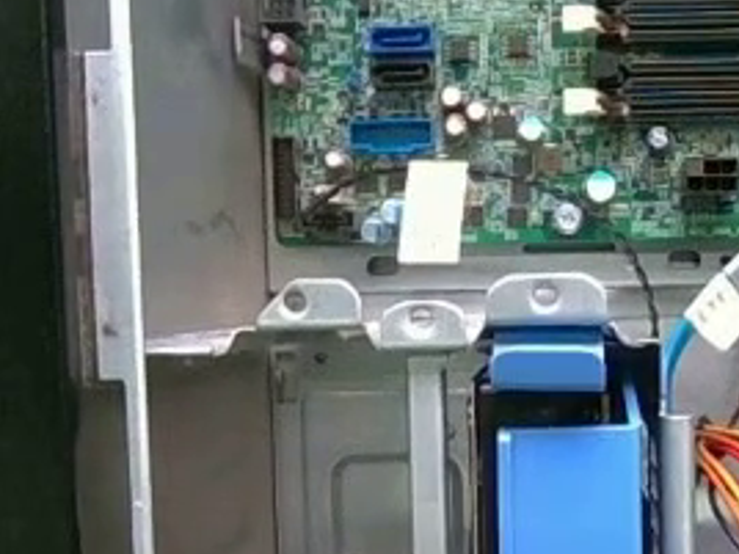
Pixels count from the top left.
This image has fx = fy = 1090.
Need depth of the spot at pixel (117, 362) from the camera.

around 156 mm

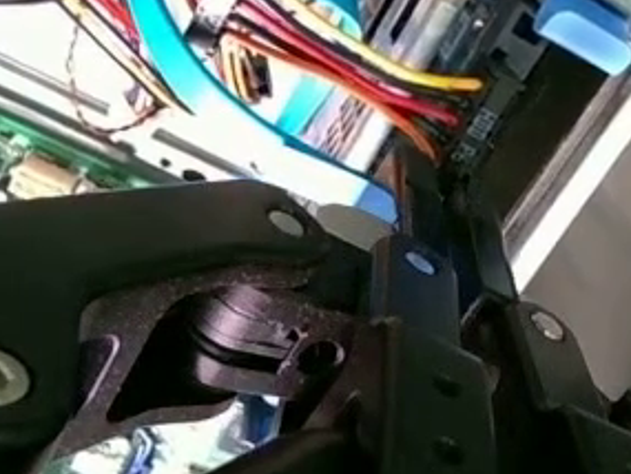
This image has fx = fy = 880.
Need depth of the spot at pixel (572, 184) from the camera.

around 164 mm

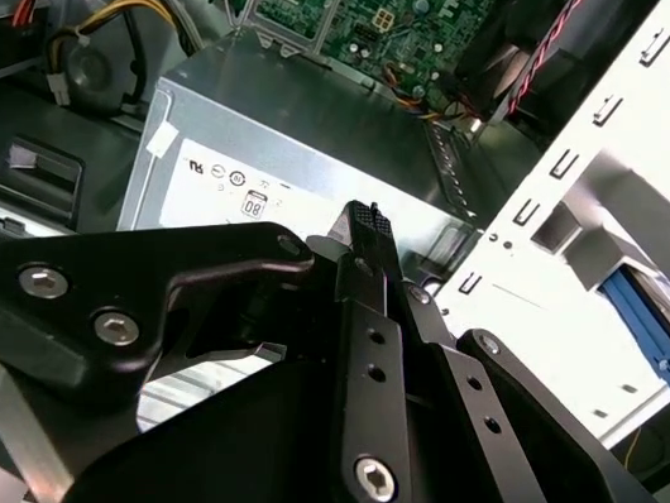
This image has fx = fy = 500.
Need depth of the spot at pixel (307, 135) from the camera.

around 208 mm

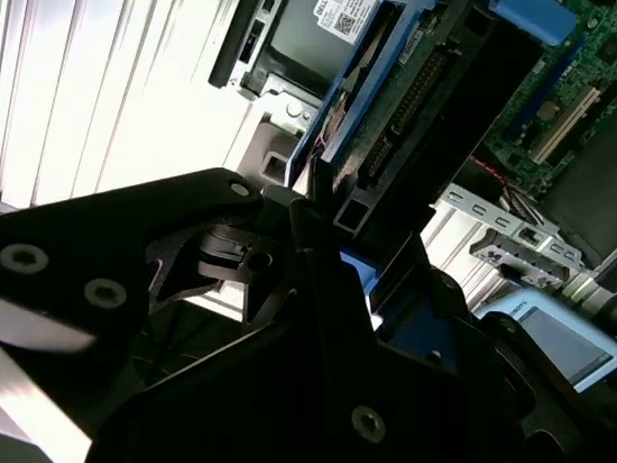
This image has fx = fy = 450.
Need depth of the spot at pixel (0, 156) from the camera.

around 502 mm

